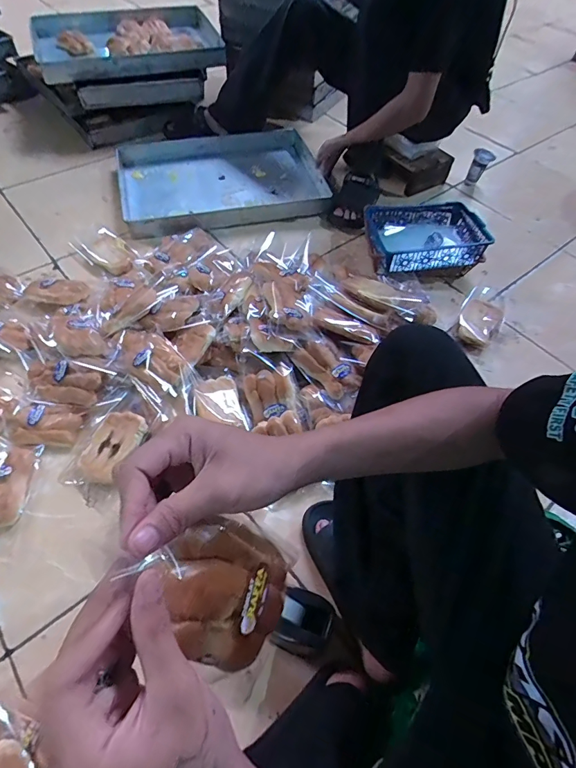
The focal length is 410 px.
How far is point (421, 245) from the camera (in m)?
1.105
